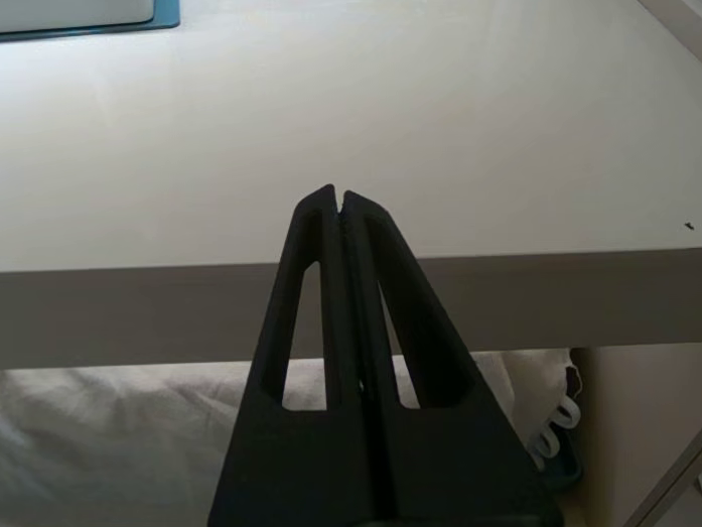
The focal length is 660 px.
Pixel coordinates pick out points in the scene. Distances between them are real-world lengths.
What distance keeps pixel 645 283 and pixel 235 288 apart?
242mm

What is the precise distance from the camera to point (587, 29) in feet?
1.918

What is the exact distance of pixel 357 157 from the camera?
434 mm

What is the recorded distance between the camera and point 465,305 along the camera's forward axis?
40.4 cm

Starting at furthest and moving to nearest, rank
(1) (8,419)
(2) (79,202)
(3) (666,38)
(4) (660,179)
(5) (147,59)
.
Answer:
1. (1) (8,419)
2. (3) (666,38)
3. (5) (147,59)
4. (4) (660,179)
5. (2) (79,202)

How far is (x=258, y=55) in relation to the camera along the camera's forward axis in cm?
52.8

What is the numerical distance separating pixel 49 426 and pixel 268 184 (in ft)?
1.423

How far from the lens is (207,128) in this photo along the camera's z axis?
44.9cm

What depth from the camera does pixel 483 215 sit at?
15.69 inches

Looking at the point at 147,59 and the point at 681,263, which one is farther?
the point at 147,59

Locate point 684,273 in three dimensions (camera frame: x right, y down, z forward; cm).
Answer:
(19.4, 0.6, 40.6)

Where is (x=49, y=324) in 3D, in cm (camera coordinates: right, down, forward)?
(-18.2, 3.7, 37.9)

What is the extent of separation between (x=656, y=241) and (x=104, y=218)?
320 millimetres

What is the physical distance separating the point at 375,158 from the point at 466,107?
9.5cm

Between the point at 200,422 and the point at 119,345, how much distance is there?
30.1 cm

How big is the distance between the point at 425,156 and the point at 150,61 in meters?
0.243

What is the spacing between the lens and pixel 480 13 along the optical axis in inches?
23.55

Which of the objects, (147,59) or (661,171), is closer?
(661,171)

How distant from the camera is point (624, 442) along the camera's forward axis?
2.287ft

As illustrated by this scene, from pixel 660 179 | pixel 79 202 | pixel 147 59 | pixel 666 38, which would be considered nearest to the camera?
pixel 79 202

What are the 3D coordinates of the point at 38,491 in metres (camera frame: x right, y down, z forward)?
(-0.343, 0.251, 0.694)

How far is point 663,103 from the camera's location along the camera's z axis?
500 millimetres

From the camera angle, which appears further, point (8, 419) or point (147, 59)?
point (8, 419)
